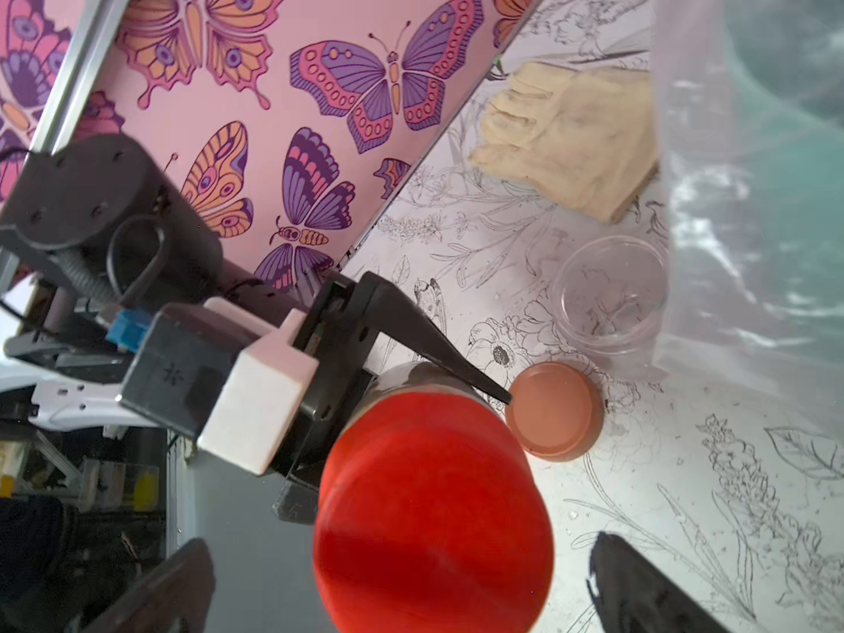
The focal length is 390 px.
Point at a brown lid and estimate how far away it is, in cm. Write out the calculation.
Pixel: (554, 412)
Opposite edges: (543, 459), (567, 364)
Apparent span = √((567 − 543)² + (459 − 364)²) = 98 px
Real span ≈ 8.1 cm
Depth = focal length × real span ÷ apparent span = 390 × 8.1 ÷ 98 = 32.2 cm
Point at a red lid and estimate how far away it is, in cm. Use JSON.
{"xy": [431, 538], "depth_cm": 9.3}
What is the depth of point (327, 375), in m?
0.183
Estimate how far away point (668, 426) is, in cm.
30.1
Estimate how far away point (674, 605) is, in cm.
7.1
